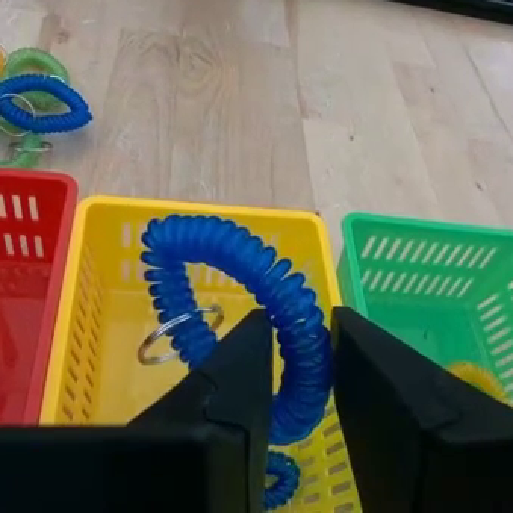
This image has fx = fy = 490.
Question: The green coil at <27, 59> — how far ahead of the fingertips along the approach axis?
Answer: approx. 9.8 in

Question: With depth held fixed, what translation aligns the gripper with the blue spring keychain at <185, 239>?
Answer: left 1.0 in / up 0.7 in

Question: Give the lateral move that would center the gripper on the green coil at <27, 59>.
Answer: left 6.3 in

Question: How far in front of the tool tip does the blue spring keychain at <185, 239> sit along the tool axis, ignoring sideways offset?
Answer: approx. 0.3 in

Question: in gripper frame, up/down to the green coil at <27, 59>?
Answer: up 2.2 in

